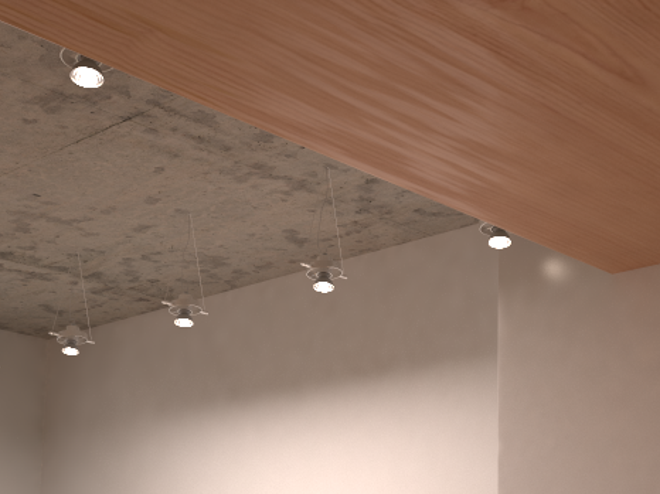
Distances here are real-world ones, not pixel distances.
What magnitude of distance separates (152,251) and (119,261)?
0.24 meters

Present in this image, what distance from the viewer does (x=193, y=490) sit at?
632cm

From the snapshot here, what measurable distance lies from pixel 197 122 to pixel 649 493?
2.00 m

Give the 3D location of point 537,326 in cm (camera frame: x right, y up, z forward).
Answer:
(68, -25, 407)

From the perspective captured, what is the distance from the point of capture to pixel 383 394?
5509mm

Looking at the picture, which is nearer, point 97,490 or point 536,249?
point 536,249

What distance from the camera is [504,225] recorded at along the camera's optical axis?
3.51 meters

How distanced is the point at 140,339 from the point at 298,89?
14.3ft

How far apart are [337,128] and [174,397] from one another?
12.8 feet

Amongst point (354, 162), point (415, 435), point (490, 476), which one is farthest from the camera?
point (415, 435)

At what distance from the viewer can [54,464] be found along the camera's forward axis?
7.28m

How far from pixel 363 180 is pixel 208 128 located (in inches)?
27.2

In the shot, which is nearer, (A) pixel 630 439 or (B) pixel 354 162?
(B) pixel 354 162

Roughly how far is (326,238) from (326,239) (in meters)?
0.02

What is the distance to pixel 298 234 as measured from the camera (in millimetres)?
5576

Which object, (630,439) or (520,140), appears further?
(630,439)

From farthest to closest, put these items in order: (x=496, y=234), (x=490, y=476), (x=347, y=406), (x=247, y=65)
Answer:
1. (x=347, y=406)
2. (x=490, y=476)
3. (x=496, y=234)
4. (x=247, y=65)

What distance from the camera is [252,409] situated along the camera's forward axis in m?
6.13

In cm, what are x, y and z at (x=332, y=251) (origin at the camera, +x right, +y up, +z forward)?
(1, -2, 578)

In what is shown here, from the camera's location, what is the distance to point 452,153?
9.99 feet

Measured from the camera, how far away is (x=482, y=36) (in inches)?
98.0

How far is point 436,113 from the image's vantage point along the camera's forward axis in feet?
9.31

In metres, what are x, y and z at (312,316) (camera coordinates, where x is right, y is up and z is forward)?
(-0.08, -0.33, 5.97)
